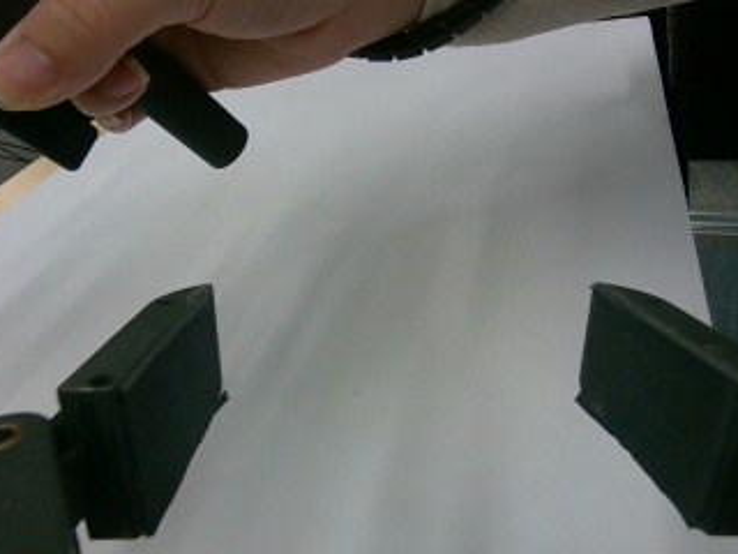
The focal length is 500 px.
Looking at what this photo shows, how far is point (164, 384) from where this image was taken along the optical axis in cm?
7.6

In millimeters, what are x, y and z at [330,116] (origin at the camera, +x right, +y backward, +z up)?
(-36, -466, 150)

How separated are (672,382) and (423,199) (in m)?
0.271

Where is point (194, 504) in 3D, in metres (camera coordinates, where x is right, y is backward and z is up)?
(-0.070, -0.200, -0.092)

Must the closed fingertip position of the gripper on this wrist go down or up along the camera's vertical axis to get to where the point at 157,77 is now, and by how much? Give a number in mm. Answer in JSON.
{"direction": "up", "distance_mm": 84}

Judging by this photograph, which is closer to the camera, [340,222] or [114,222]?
[340,222]

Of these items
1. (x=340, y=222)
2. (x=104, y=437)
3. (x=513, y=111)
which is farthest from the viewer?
(x=513, y=111)

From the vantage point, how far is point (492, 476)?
0.192 meters

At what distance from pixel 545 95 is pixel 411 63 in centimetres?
17.2

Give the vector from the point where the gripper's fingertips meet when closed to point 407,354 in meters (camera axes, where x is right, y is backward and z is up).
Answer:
(0.010, -0.129, -0.030)

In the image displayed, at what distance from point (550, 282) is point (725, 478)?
0.659 ft

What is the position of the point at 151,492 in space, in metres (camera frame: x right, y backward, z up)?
(-0.031, -0.071, -0.031)

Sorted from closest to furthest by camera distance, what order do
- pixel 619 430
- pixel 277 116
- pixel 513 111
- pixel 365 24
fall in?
pixel 619 430
pixel 365 24
pixel 513 111
pixel 277 116

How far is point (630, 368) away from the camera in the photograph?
0.087 metres

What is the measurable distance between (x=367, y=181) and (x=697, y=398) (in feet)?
1.024

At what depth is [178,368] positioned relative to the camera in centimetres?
8.0

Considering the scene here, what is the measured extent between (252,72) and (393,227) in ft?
0.475

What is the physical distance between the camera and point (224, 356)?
0.257m

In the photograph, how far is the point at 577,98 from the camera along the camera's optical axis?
1.351 feet

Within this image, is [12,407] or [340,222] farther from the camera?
[340,222]

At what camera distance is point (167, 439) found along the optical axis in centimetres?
7.6

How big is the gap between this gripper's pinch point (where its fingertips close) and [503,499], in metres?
0.111

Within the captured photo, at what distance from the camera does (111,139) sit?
501 mm

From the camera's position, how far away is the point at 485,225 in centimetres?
30.8

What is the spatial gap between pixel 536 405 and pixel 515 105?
0.972ft

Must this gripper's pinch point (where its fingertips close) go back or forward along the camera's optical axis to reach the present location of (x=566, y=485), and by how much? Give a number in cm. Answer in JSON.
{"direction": "forward", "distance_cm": 7.1}

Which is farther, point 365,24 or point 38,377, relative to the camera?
point 38,377
